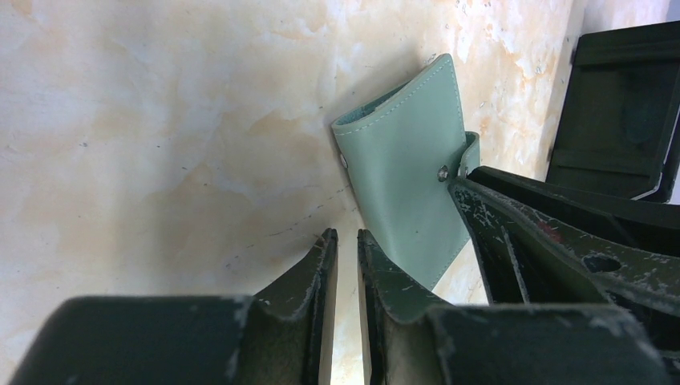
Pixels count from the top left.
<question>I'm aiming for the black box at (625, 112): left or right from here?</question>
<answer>Right</answer>
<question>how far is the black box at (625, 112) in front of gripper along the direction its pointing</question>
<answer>Roughly 150 mm</answer>
